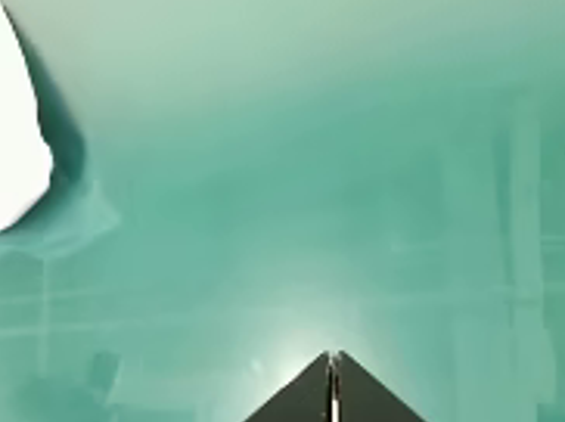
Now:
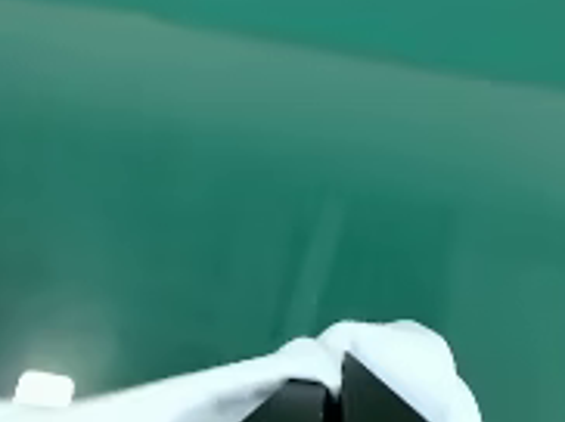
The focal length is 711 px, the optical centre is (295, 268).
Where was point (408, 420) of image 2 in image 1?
on the gripper
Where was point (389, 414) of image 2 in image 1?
on the gripper
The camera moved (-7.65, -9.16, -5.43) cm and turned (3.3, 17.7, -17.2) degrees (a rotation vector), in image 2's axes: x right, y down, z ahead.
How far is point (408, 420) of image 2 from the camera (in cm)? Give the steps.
In image 1: it moves with the camera, so can't triangulate
Estimated depth ≈ 13.1 cm
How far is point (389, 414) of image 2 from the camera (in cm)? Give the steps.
In image 1: it moves with the camera, so can't triangulate
Estimated depth ≈ 13.4 cm
